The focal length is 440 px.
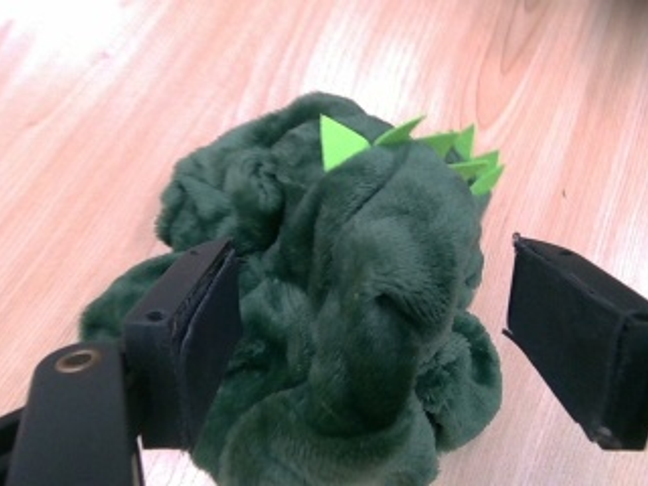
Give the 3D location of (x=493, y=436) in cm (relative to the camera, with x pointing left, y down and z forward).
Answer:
(-7.5, 8.6, 19.4)

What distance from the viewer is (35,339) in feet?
0.67

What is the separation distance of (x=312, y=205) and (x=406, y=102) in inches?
4.90

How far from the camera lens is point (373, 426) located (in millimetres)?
116

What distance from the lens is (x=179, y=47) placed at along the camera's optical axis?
25.0 centimetres

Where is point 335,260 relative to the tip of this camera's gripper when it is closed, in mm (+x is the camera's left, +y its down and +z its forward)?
(8, -1, 20)

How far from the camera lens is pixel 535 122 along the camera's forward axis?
0.781 feet

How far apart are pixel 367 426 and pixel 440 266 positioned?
5.1cm

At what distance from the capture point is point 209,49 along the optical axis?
0.25m

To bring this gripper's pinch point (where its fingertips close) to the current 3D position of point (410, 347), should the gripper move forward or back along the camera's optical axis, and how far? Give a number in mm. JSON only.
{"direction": "back", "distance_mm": 18}

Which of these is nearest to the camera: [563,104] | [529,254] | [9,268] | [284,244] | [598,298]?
[598,298]

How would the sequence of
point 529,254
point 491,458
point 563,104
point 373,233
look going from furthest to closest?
point 563,104 > point 491,458 > point 373,233 > point 529,254

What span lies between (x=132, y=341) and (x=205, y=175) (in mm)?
132

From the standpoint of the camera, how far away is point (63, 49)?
250 mm

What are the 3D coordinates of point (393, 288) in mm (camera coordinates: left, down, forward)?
(-16, 10, 97)

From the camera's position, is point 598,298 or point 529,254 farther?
point 529,254

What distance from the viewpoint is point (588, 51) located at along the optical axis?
25.2cm

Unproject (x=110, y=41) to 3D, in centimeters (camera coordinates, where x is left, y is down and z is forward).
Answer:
(12.3, -11.6, 25.1)

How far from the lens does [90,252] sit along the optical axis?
0.710 feet

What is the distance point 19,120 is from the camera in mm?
237

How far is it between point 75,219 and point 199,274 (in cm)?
17.2

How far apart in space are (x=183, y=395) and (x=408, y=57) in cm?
23.2

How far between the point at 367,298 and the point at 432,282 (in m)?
0.03

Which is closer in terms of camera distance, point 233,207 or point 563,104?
point 233,207

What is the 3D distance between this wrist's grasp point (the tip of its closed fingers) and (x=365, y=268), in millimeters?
4

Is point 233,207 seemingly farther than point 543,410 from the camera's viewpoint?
No

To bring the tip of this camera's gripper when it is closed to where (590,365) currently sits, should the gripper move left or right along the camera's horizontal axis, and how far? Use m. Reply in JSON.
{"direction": "right", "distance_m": 0.034}
